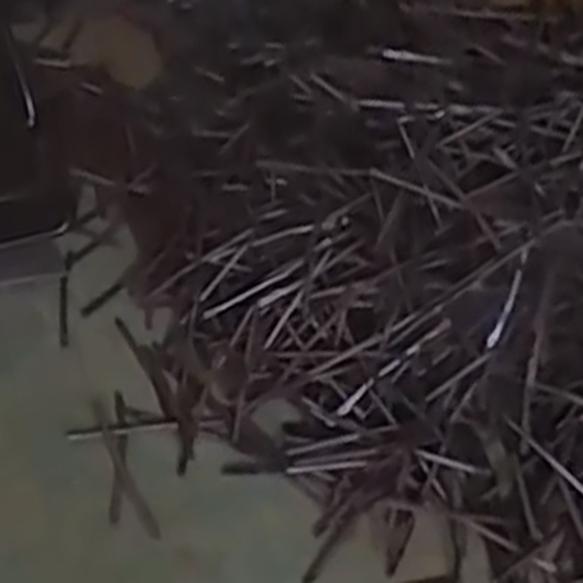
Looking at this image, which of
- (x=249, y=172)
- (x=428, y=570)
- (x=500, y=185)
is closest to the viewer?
(x=428, y=570)

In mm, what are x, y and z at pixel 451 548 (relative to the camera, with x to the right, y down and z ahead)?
(89, 144, 591)

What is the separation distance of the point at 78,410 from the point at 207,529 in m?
0.111

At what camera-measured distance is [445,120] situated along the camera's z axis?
671mm

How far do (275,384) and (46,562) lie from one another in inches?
7.01

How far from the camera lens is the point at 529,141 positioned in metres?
0.692

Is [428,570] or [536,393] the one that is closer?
[428,570]

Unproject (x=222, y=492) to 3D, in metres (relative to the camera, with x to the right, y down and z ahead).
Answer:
(-0.041, 0.119, 0.614)

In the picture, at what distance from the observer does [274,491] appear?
61.4cm

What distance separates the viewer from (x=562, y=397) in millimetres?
653

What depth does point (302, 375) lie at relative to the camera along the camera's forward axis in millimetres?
648

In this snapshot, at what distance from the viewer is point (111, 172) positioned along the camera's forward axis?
811 mm

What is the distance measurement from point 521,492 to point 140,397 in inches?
9.40

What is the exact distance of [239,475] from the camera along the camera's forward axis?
24.47 inches

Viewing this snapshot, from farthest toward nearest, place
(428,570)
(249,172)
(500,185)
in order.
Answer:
1. (249,172)
2. (500,185)
3. (428,570)

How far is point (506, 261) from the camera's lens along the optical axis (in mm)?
640

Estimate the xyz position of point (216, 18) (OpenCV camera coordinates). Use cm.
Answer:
(-8.1, -29.6, 109.9)

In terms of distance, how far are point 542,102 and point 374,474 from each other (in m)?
0.266

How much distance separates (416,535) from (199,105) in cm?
49.0

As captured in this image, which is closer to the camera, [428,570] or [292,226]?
[428,570]

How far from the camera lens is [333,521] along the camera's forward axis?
59.8cm

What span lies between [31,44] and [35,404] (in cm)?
49.5
